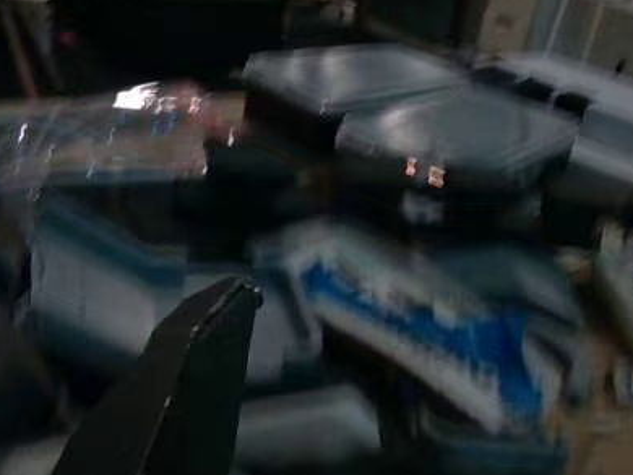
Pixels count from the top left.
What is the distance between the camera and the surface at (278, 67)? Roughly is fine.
Close to 43 centimeters.

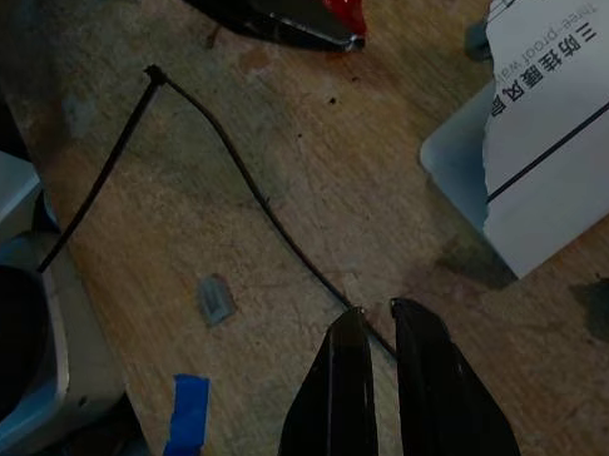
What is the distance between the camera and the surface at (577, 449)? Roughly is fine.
Close to 14 centimeters.

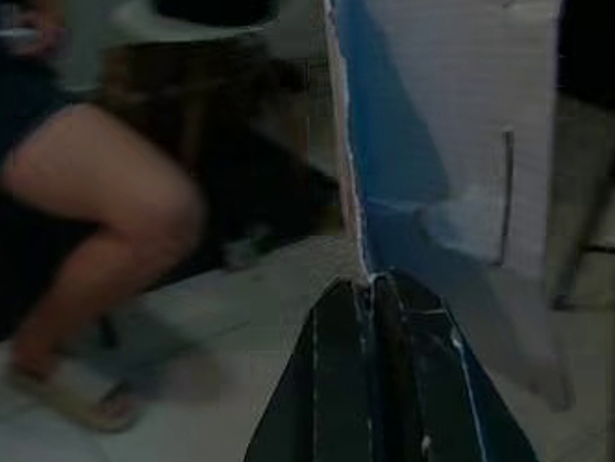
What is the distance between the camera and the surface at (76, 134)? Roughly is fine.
Close to 96 centimeters.

